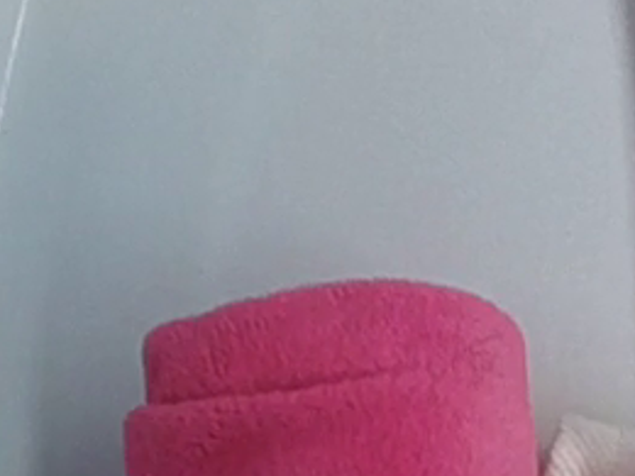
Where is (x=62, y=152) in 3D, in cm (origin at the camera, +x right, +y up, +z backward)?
(-7.2, 2.5, -23.1)

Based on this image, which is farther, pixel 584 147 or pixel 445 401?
pixel 584 147

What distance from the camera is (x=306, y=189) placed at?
8.48 inches

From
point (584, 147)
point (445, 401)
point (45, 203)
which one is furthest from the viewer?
point (45, 203)

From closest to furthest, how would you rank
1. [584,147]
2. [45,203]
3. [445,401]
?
[445,401] < [584,147] < [45,203]

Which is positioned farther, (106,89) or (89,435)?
(106,89)

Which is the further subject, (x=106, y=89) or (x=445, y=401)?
(x=106, y=89)

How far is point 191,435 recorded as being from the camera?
0.139m

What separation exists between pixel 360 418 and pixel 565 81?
117mm

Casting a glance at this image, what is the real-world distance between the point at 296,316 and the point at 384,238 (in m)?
0.070

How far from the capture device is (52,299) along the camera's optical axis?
0.221 meters

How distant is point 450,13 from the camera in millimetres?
218

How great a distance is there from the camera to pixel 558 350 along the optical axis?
0.630 feet

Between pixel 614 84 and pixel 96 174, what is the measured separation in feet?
0.461

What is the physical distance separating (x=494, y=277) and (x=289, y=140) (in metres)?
0.064

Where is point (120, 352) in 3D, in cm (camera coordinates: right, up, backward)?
(-5.2, -3.0, -21.5)

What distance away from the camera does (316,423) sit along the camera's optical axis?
0.432 ft

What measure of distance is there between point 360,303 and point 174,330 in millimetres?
35

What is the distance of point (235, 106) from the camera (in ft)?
0.739

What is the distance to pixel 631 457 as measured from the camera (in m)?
0.160

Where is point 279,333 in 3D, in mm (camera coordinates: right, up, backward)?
(-6, -16, -142)

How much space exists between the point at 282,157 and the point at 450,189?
0.146ft

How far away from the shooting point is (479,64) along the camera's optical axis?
0.213 meters
